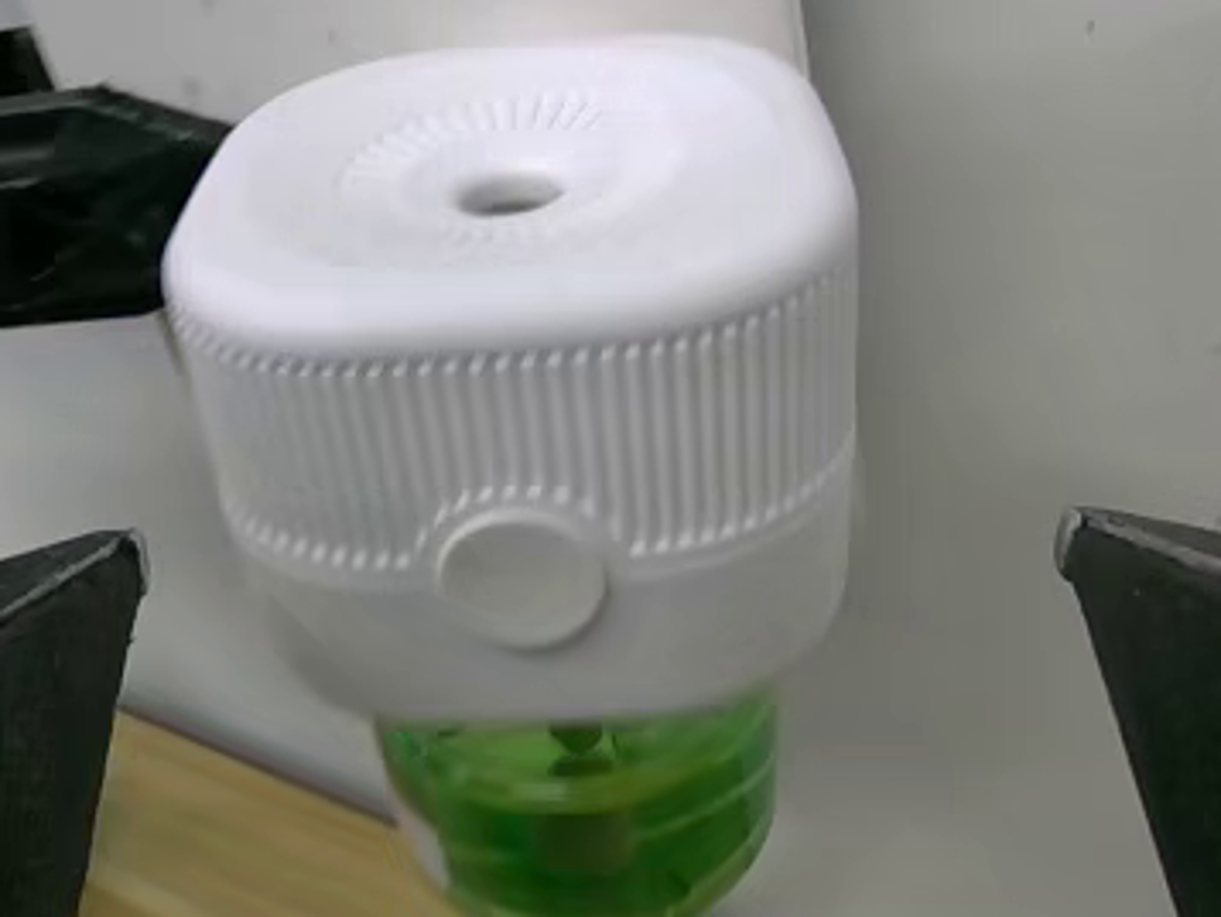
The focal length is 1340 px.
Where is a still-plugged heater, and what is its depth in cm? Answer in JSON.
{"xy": [514, 347], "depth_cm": 9.4}
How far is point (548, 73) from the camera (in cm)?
12.8
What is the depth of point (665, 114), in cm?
11.7
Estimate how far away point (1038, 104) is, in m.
0.18
